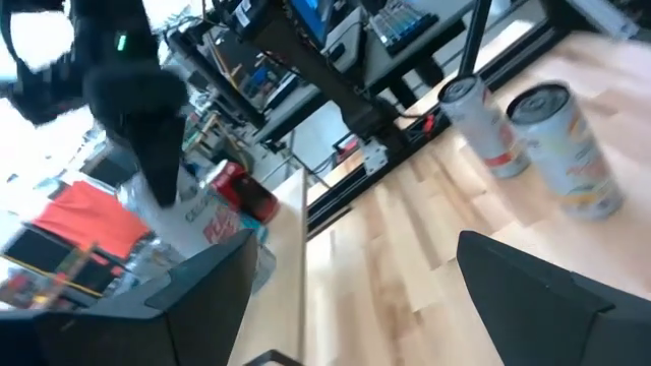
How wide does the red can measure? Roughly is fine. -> 6cm
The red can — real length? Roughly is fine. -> 13cm
